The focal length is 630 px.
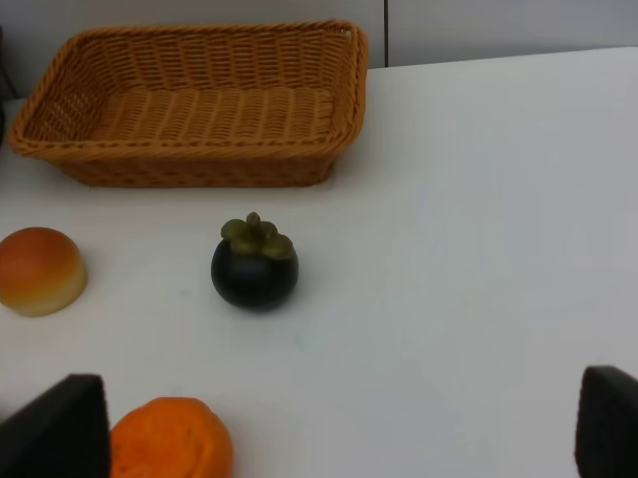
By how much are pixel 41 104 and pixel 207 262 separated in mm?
219

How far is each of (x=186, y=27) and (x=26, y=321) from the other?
0.324 metres

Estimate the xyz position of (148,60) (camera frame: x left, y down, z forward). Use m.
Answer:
(0.174, -0.183, 0.652)

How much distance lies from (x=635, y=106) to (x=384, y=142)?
0.232m

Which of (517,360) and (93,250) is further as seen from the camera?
(93,250)

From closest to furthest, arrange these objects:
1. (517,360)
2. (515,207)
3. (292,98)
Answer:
(517,360) → (515,207) → (292,98)

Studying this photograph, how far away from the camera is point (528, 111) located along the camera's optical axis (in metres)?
0.596

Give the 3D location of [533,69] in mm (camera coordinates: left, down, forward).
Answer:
(-216, -171, 642)

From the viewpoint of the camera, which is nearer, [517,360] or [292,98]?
[517,360]

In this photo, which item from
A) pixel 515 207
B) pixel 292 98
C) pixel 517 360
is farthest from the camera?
pixel 292 98

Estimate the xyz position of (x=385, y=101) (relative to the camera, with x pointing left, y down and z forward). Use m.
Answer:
(-0.066, -0.137, 0.630)

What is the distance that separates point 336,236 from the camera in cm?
50.8

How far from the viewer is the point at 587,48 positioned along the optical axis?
696 mm

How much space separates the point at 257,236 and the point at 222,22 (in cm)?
34.0

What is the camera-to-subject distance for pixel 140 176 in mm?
549

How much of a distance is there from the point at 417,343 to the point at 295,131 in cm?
26.1

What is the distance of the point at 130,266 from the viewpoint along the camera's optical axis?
506 millimetres

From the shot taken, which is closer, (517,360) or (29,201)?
(517,360)

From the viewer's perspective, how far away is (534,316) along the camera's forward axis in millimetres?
437

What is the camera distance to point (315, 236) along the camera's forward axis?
510 mm

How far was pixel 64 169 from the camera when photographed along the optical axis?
0.544 meters

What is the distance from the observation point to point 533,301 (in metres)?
0.446

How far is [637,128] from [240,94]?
0.377 m
